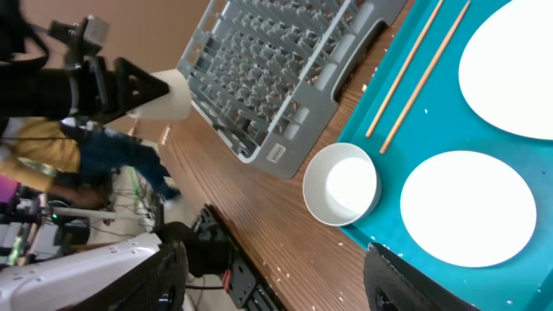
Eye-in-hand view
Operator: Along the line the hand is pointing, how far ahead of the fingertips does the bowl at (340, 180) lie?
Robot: 0.318 m
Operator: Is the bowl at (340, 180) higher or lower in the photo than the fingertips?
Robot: higher
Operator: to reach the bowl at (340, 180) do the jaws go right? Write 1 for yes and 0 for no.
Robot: 1
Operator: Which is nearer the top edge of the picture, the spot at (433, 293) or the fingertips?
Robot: the fingertips
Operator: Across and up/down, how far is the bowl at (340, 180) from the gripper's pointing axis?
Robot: right: 0.104 m, down: 0.151 m
